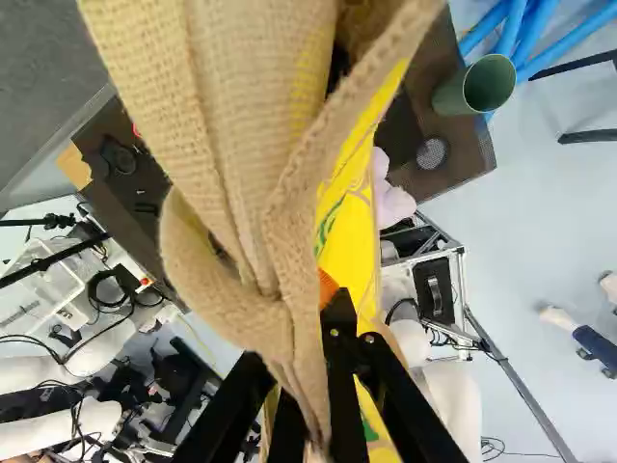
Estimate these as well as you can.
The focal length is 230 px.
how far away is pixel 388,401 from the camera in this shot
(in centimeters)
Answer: ~9.9 cm
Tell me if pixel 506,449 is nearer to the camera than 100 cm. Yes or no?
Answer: no
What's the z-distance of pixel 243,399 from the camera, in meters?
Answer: ~0.096 m
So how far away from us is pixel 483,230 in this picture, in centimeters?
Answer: ~130.6 cm
